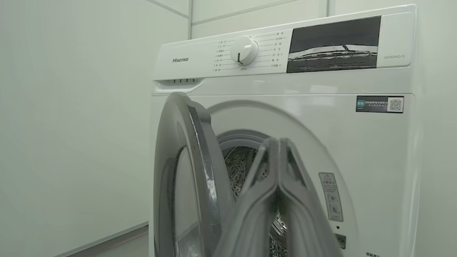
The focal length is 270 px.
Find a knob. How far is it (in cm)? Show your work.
Location: (245, 46)
Edges: (236, 61), (251, 39)
Size in pixels = √((251 - 236)² + (61 - 39)²) = 27 px
True size ≈ 3.9 cm
Depth = focal length × true size / size in pixels = 270 × 3.9 / 27 = 39.0 cm
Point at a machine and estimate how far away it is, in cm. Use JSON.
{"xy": [310, 82], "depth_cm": 33.9}
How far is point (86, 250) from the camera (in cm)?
109.6
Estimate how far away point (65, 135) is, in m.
0.898
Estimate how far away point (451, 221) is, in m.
0.693
